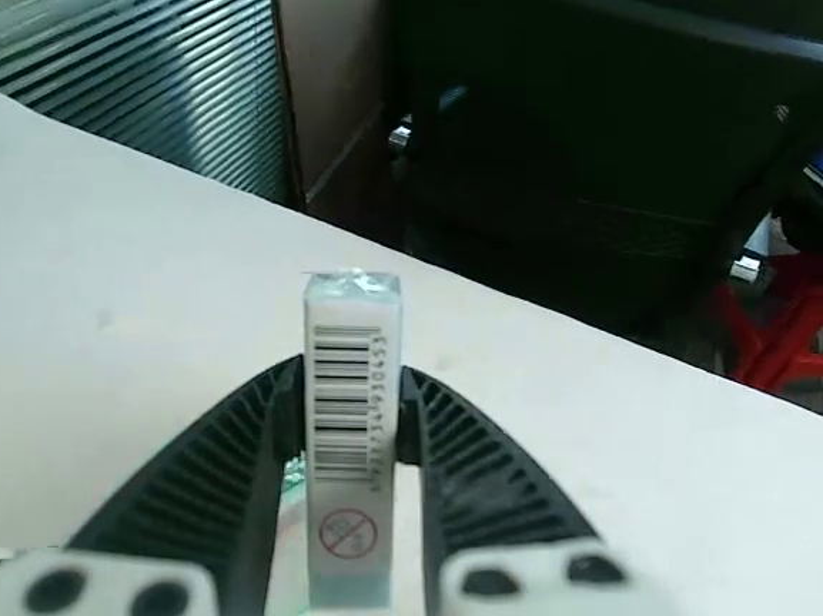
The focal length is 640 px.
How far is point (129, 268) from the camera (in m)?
0.551
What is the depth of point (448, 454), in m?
0.105
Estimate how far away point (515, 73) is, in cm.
67.7
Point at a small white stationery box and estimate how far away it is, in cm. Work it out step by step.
Pixel: (353, 361)
Endpoints: (305, 442), (395, 442)
Apparent span = 395 − 305 = 90 px
True span ≈ 1.8 cm
Distance from the camera = focal length × true span ÷ apparent span = 640 × 1.8 ÷ 90 = 12.8 cm
